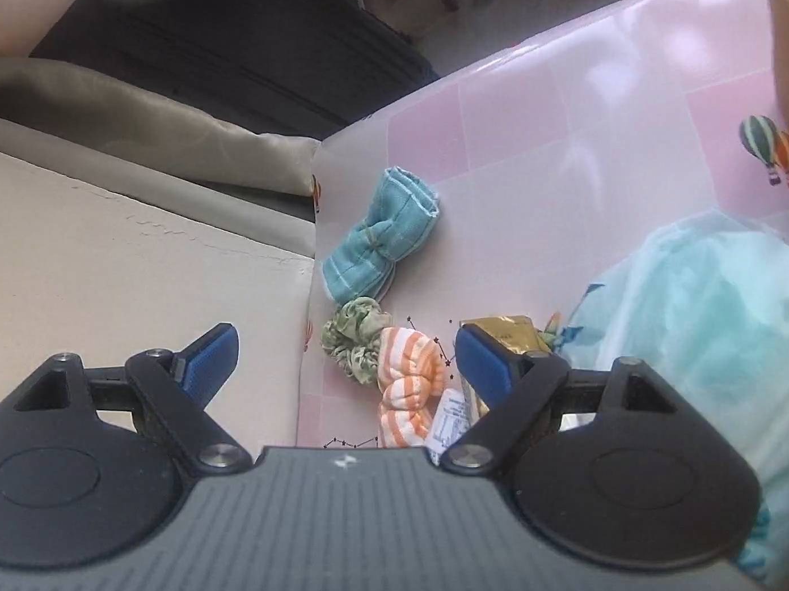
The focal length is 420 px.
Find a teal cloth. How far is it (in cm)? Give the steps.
Position in the image: (403, 209)
Opposite edges: (338, 303), (421, 180)
Apparent size = √((421 − 338)² + (303 − 180)²) = 148 px
Physical size ≈ 13.9 cm
Depth = focal length × physical size ÷ apparent size = 420 × 13.9 ÷ 148 = 39.4 cm
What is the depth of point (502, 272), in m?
0.31
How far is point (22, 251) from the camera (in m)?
0.30
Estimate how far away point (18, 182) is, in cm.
30.3
